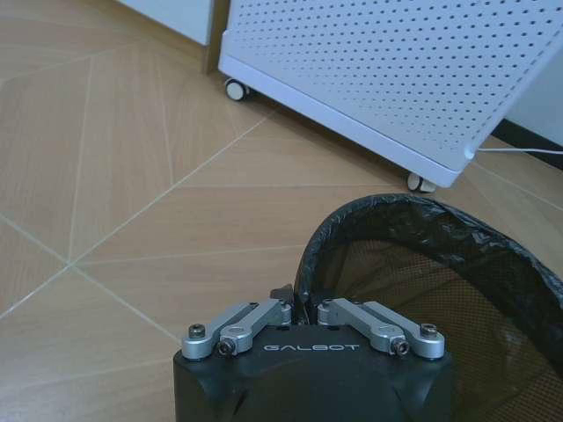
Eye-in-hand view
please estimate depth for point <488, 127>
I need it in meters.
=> Its depth is about 0.608 m.
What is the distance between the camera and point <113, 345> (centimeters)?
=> Around 37.7 cm.
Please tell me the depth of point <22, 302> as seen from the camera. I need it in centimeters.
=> Roughly 37.7 cm from the viewpoint.
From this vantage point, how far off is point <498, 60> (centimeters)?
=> Somewhere near 54.5 cm.
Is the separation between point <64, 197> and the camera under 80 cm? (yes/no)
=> yes
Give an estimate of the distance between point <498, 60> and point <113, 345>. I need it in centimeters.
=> Close to 67.6 cm.
